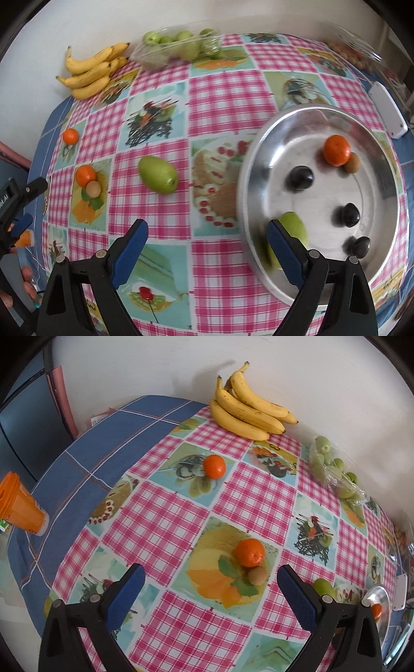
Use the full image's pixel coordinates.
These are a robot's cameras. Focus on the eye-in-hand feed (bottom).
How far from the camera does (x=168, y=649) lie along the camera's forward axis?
14.2cm

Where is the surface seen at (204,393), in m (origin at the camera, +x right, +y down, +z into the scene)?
(-0.014, -0.379, 0.373)

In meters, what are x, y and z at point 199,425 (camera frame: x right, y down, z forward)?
(-0.026, -0.222, 0.336)

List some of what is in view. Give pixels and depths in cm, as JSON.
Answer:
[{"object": "tangerine", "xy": [249, 552], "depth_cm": 18.1}, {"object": "kiwi", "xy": [256, 575], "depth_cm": 17.9}, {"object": "tabletop", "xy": [165, 512], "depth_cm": 22.7}]

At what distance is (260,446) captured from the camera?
0.324 m

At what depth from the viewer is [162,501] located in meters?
0.234

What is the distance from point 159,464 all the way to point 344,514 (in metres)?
0.406

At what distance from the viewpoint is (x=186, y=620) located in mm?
164

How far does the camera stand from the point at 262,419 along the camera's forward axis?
27.9cm

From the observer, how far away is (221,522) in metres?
0.228

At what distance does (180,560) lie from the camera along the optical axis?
199mm

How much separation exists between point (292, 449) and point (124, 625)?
0.489 metres

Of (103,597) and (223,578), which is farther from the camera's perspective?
(223,578)

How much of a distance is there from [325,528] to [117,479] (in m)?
0.396

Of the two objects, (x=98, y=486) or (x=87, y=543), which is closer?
(x=87, y=543)

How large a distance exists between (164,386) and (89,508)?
0.472m

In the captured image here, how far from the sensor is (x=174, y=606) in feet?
0.562

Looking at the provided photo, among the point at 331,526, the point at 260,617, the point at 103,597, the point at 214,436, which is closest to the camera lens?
the point at 103,597
